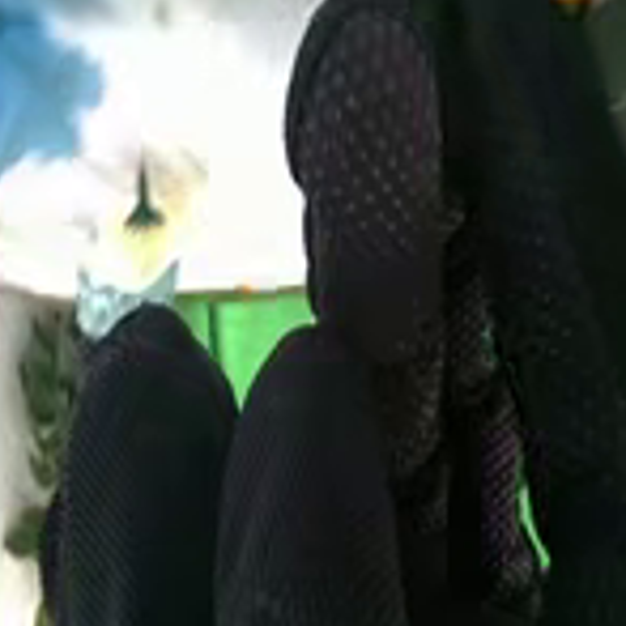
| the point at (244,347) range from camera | 1.39 metres |
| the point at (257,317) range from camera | 1.37 metres |
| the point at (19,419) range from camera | 2.70 metres |
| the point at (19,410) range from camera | 2.70 metres |
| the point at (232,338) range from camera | 1.41 metres |
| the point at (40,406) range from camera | 2.71 metres |
